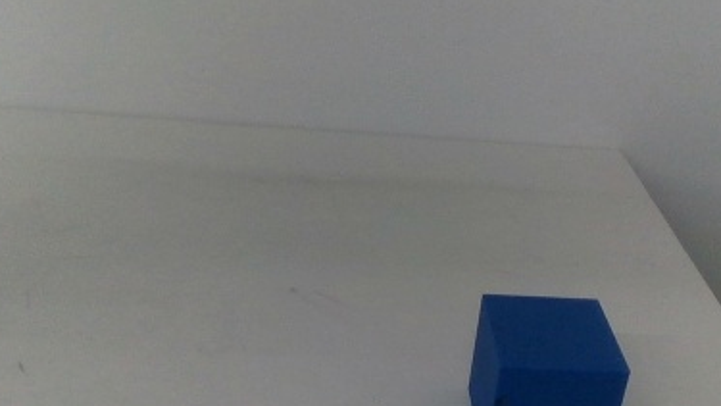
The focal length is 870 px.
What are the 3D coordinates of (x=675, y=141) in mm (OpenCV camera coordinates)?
(236, -46, 647)

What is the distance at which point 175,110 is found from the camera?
2.090 ft

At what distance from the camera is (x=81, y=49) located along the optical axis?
61.9cm

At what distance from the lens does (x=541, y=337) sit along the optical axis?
334 mm

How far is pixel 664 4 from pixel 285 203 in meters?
0.30

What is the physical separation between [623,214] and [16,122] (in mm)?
423

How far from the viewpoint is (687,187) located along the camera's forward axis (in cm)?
66.3

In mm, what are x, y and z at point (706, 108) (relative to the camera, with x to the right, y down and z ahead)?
(254, -69, 636)

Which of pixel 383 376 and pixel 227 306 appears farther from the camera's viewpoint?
pixel 227 306

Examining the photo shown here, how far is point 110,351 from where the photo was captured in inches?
15.40

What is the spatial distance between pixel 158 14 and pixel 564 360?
403mm

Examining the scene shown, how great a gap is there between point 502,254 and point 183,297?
0.597 ft

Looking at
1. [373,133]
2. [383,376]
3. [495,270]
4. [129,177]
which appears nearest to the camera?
[383,376]

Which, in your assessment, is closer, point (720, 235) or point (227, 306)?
point (227, 306)

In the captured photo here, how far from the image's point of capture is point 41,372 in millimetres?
374

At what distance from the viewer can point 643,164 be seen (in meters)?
0.66

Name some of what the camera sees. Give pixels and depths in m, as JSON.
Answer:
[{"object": "blue cube", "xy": [548, 380], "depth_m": 0.317}]

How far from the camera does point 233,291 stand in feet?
1.45
